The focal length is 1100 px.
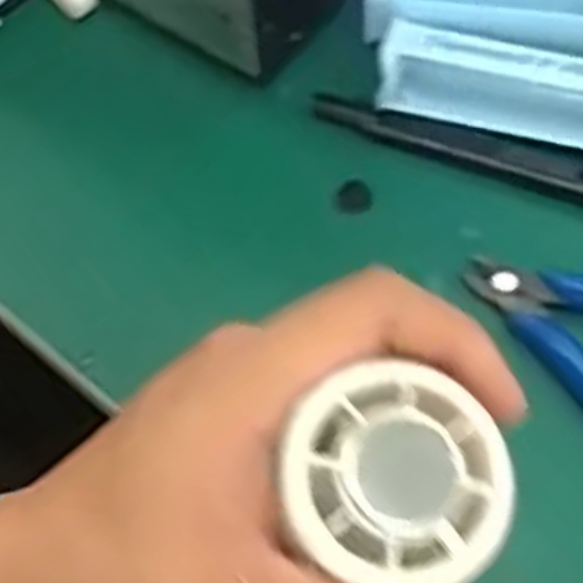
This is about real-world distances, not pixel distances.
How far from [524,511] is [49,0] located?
290 mm

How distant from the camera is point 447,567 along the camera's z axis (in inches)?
10.21

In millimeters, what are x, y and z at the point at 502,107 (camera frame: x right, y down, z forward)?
(84, -72, 431)

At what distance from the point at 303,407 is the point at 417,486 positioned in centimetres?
3.4

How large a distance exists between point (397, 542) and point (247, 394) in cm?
5.2

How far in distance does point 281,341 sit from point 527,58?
20.5 centimetres

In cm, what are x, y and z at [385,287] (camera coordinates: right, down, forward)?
(2.4, -0.1, 27.8)

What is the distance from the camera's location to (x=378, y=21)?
0.443 metres

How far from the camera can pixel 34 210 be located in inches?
19.54

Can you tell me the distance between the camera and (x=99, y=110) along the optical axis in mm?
489

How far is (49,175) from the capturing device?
49.4 cm

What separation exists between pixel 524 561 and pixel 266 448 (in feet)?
0.468

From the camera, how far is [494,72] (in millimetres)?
428

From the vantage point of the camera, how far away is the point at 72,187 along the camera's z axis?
499mm

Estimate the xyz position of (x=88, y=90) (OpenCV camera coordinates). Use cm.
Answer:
(-8.7, -8.6, 48.4)

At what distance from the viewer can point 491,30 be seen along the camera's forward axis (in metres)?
0.437

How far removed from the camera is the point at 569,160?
1.404ft
